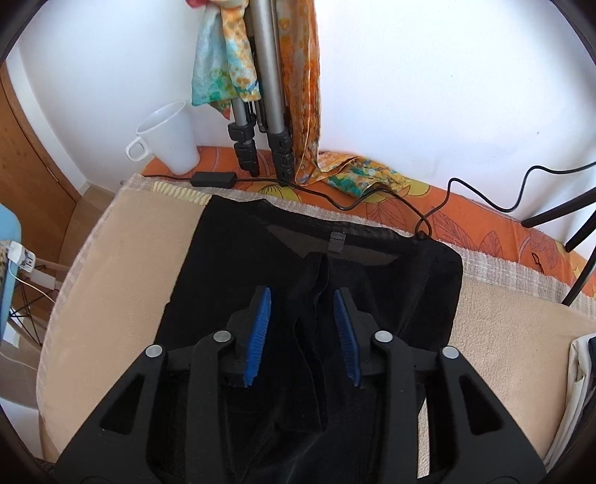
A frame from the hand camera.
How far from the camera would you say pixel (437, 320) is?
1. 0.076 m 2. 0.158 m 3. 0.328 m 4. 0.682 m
2.
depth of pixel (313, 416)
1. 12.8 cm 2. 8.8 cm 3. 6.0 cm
1.
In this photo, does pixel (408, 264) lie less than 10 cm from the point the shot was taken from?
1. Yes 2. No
2.
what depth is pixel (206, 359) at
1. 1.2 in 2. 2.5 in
2.
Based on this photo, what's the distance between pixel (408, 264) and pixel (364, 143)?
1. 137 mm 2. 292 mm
1.
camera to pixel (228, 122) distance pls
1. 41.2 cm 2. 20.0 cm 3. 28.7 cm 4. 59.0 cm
3.
